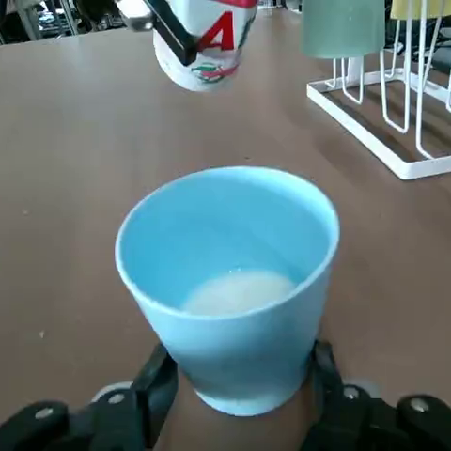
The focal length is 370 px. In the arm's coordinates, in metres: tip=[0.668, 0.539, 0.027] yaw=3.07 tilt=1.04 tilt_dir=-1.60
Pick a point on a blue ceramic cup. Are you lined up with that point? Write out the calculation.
Blue ceramic cup: pixel (229, 285)
Where the gripper would land if lowered vertically: (251, 378)
Offset right in the image ≈ -0.007 m
Offset up in the image ≈ 0.024 m
Image right, in the arm's axes = (cos(yaw), sin(yaw)) = (cos(3.07), sin(3.07)) = (-0.997, 0.072)
Image up, in the arm's axes = (-sin(yaw), cos(yaw)) = (-0.072, -0.997)
Move = offset right × image right + offset up × image up = -0.007 × (-0.997, 0.072) + 0.024 × (-0.072, -0.997) = (0.005, -0.024) m
New position = tip + move = (0.668, 0.539) + (0.005, -0.024) = (0.673, 0.515) m
Length of the move = √(0.005² + (-0.024)²) = 0.025 m
Lined up (within 0.02 m)? 0.025 ≥ 0.02, so no
